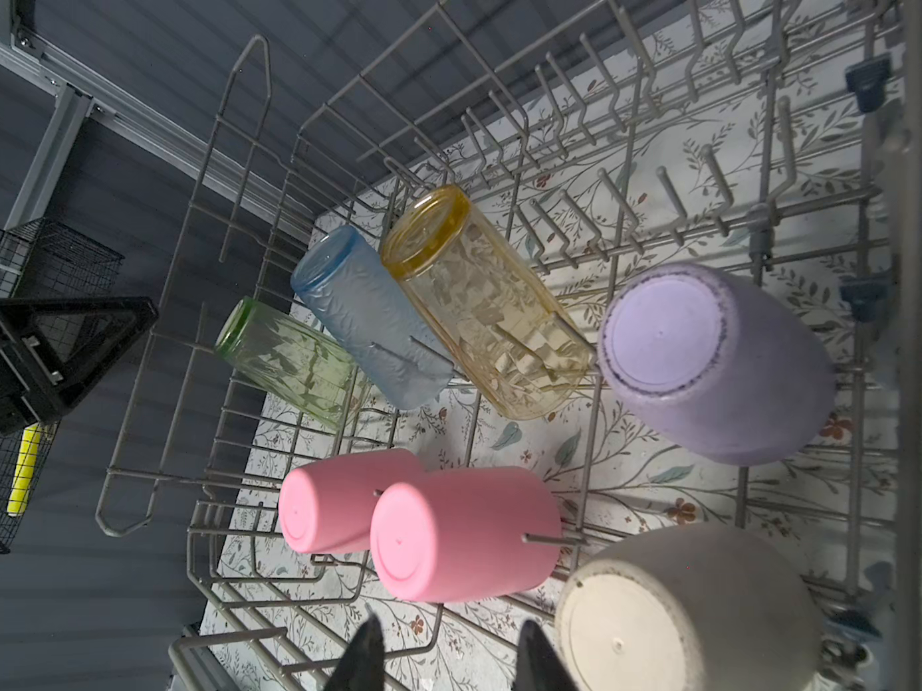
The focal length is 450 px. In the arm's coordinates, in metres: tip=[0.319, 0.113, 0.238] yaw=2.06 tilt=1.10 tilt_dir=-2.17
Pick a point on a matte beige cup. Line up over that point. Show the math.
Matte beige cup: pixel (691, 636)
Going straight down, the gripper lands at: (618, 638)
Error right in the image ≈ 0.022 m
Error up in the image ≈ 0.002 m
Image right, in the arm's axes = (cos(yaw), sin(yaw)) = (cos(2.06), sin(2.06)) = (-0.470, 0.883)
Image up, in the arm's axes = (-sin(yaw), cos(yaw)) = (-0.883, -0.470)
Move = error right × image right + error up × image up = 0.022 × (-0.470, 0.883) + 0.002 × (-0.883, -0.470) = (-0.012, 0.018) m
Goal = tip + move = (0.319, 0.113) + (-0.012, 0.018) = (0.307, 0.131) m
Distance to move = √((-0.012)² + 0.018²) = 0.022 m
Lined up to begin with (within 0.02 m)? 0.022 ≥ 0.02, so no
